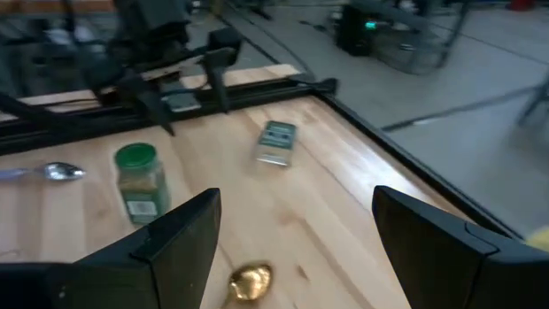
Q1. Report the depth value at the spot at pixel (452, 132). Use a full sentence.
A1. The spot at pixel (452, 132) appears at a camera distance of 231.4 cm.

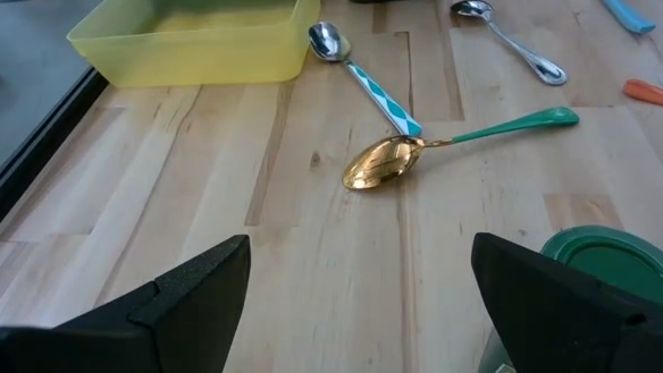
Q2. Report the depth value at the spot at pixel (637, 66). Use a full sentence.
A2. The spot at pixel (637, 66) appears at a camera distance of 33.2 cm.

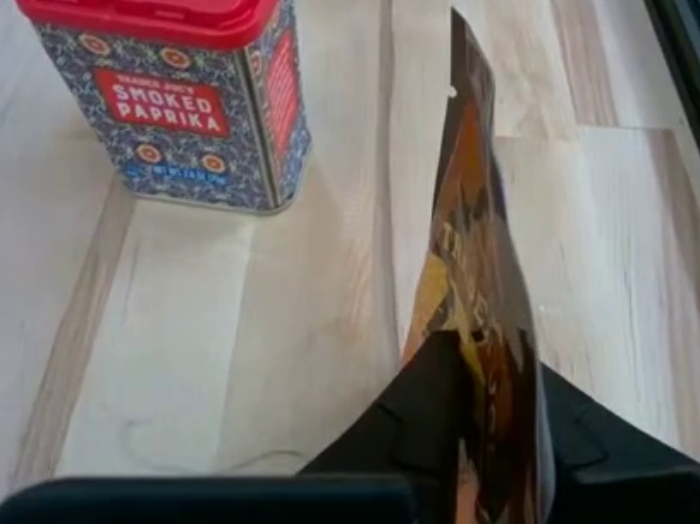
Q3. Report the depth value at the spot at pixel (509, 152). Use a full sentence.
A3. The spot at pixel (509, 152) appears at a camera distance of 22.8 cm.

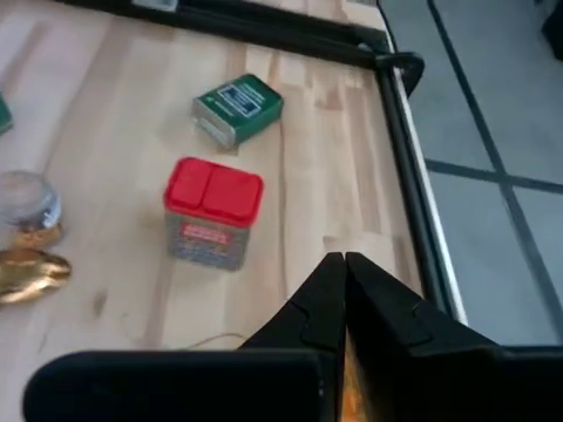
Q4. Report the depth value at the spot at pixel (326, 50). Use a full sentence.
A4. The spot at pixel (326, 50) appears at a camera distance of 52.6 cm.

